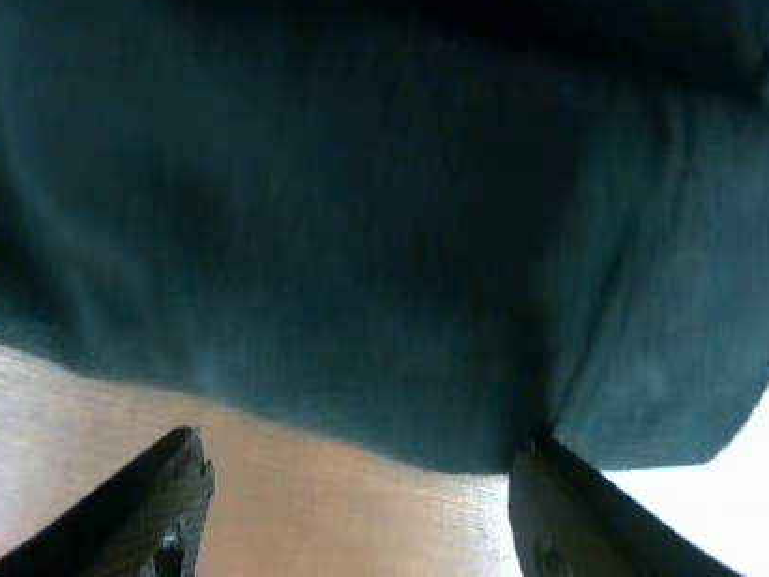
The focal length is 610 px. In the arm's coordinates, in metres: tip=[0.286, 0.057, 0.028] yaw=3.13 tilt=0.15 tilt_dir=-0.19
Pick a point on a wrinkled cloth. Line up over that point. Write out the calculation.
Wrinkled cloth: at (410, 175)
Spot straight below the gripper: (383, 337)
Error right in the image ≈ 0.004 m
Error up in the image ≈ 0.035 m
Image right, in the arm's axes = (cos(yaw), sin(yaw)) = (cos(3.13), sin(3.13)) = (-1.000, 0.012)
Image up, in the arm's axes = (-sin(yaw), cos(yaw)) = (-0.012, -1.000)
Move = error right × image right + error up × image up = 0.004 × (-1.000, 0.012) + 0.035 × (-0.012, -1.000) = (-0.004, -0.035) m
New position = tip + move = (0.286, 0.057) + (-0.004, -0.035) = (0.282, 0.022) m
Length of the move = √((-0.004)² + (-0.035)²) = 0.035 m
Lined up already (within 0.02 m)? 0.035 ≥ 0.02, so no
